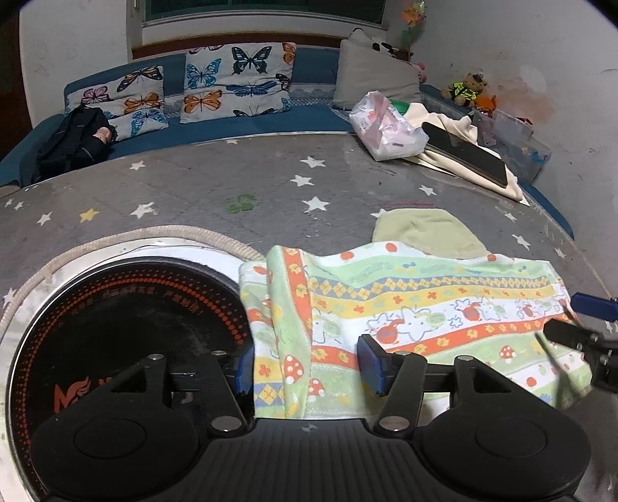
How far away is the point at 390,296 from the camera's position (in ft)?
0.602

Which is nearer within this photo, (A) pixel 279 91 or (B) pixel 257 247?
(B) pixel 257 247

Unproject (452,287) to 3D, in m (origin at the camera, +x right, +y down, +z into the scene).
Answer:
(0.104, 0.012, 0.193)

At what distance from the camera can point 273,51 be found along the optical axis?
1.224 m

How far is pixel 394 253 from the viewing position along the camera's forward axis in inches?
8.16

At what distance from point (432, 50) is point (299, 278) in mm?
2320

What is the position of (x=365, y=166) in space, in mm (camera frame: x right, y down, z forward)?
(71, -137, 353)

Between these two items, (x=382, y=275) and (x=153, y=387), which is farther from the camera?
(x=382, y=275)

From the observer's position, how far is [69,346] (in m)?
0.154

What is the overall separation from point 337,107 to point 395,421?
1.780 metres

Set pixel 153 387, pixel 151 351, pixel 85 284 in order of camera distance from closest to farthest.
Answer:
1. pixel 153 387
2. pixel 151 351
3. pixel 85 284

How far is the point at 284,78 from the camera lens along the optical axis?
1.336 metres

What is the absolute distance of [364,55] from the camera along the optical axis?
1373 millimetres

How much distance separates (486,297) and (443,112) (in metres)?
1.766

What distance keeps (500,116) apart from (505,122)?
0.134 ft

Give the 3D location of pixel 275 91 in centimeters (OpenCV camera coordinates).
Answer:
(-18.9, -98.5, 133.9)

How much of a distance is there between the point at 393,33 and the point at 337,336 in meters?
2.742

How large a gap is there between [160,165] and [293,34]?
185.2 centimetres

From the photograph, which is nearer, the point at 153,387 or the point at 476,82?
the point at 153,387

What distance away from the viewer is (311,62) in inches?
54.15

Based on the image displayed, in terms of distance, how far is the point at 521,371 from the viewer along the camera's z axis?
147 mm

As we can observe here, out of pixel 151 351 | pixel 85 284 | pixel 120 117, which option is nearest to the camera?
pixel 151 351

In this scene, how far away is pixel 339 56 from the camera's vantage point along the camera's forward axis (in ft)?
4.560
